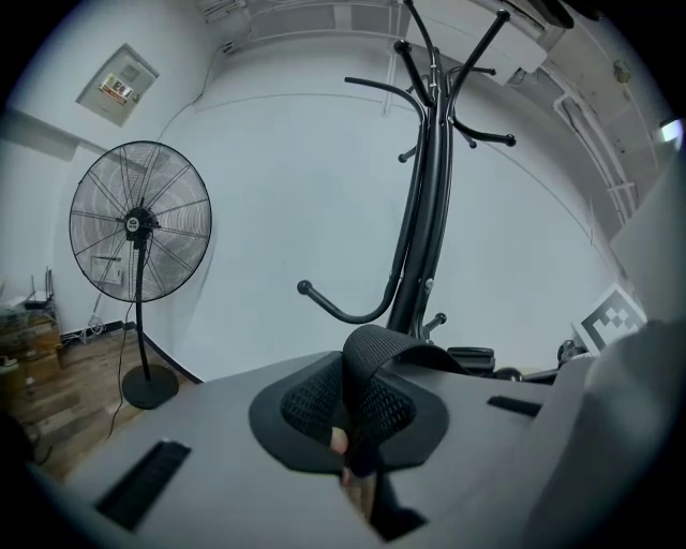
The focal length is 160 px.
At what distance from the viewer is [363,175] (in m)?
0.798

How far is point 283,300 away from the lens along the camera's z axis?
2.610ft

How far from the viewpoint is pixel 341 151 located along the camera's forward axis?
0.806m

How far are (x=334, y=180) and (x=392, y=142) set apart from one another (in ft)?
1.490

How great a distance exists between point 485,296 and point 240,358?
1.502 metres

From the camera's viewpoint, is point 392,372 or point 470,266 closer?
point 392,372

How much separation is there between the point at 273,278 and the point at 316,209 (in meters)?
0.418

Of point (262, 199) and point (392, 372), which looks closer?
point (392, 372)

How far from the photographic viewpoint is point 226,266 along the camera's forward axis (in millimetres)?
804

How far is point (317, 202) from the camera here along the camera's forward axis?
31.57 inches

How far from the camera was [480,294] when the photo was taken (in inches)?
30.96

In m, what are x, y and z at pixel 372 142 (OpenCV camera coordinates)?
(0.184, -0.774, 0.803)

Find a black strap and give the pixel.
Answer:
(375,344)

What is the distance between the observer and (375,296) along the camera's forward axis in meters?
0.791

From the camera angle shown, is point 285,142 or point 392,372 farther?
point 285,142

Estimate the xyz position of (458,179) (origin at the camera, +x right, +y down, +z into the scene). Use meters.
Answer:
(0.721, -0.573, 0.794)

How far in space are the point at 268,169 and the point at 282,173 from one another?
3.88 inches

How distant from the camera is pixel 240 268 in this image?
0.802 m
